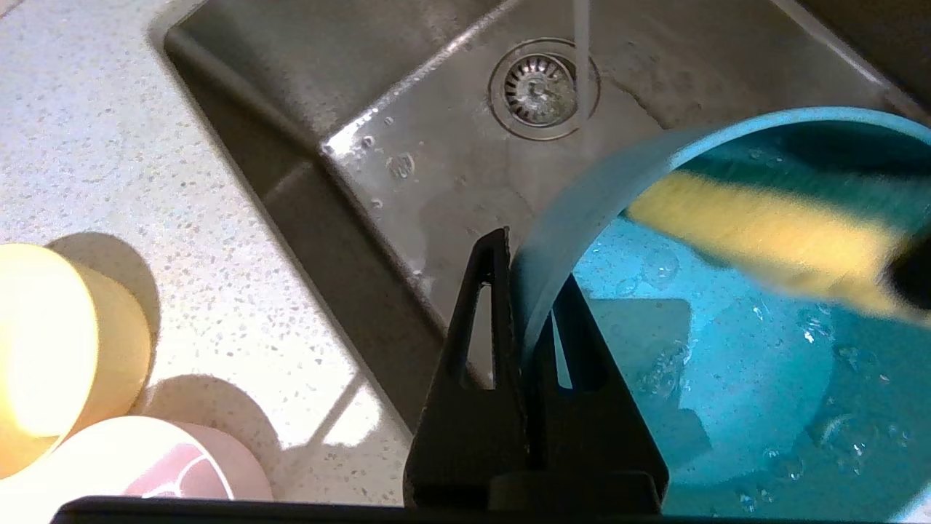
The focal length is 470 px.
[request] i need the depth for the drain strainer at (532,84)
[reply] It's about 0.469 metres away.
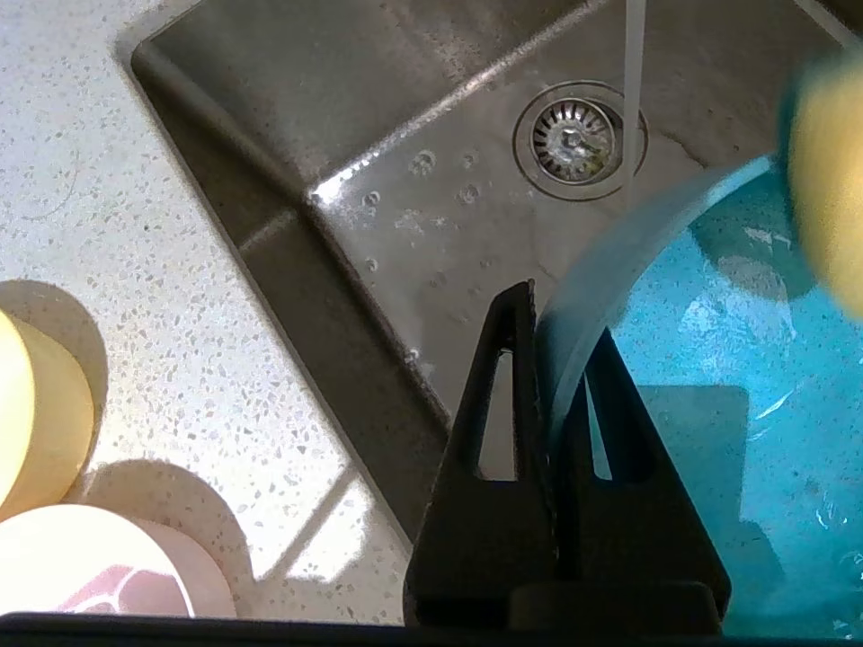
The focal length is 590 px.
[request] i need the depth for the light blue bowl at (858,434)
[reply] It's about 0.145 metres away.
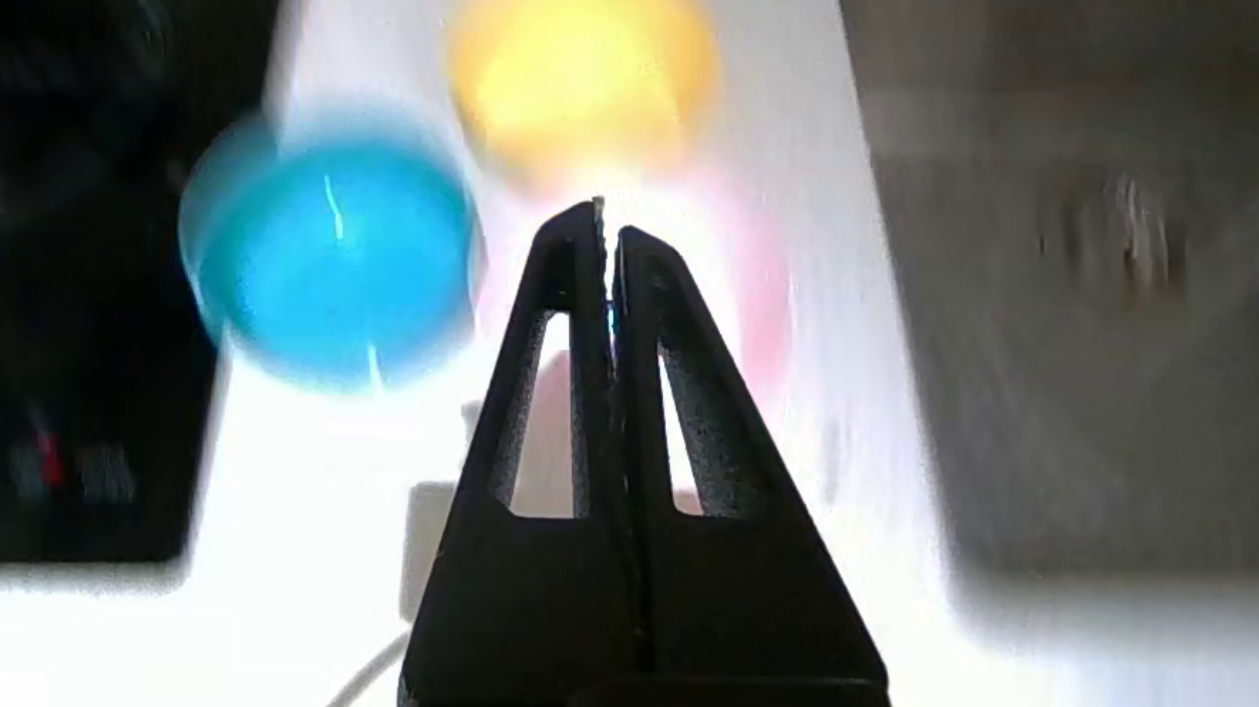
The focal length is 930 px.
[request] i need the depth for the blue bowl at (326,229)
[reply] It's about 0.411 metres away.
